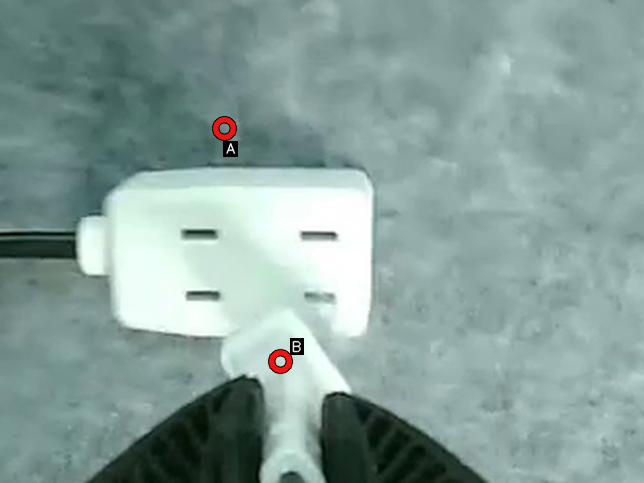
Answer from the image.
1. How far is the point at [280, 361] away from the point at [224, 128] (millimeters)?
51 millimeters
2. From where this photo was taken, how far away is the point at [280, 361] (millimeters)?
148 millimeters
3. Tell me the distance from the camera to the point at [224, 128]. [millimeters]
173 millimeters
